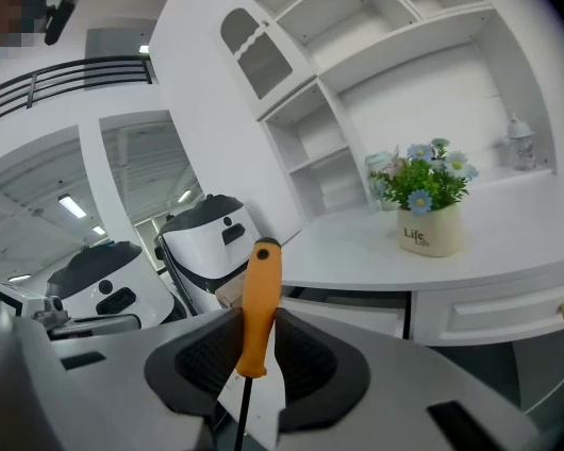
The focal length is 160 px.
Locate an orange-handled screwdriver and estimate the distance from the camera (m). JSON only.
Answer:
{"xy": [261, 294], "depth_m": 0.101}

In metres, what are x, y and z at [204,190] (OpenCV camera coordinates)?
(-0.776, -0.361, 1.509)

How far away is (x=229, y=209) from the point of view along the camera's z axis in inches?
34.84

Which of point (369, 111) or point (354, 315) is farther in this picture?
point (369, 111)

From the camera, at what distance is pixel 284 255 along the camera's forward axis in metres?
0.50

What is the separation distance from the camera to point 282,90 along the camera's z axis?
49.7 centimetres

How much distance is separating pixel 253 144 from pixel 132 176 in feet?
10.81

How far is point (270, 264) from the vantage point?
0.11m

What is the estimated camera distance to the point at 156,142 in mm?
2009

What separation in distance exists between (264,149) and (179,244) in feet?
2.39

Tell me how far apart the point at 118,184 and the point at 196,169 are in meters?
2.45

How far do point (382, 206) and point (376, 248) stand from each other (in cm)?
25.5

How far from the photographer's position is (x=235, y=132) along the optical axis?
3.240 ft

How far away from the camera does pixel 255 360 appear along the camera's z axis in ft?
0.29

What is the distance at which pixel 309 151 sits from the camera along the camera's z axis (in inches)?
31.88

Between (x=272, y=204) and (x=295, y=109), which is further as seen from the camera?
(x=272, y=204)

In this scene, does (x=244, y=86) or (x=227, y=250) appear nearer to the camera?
(x=244, y=86)

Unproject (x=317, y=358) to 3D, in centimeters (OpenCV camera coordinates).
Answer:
(1.9, 6.5, 6.5)
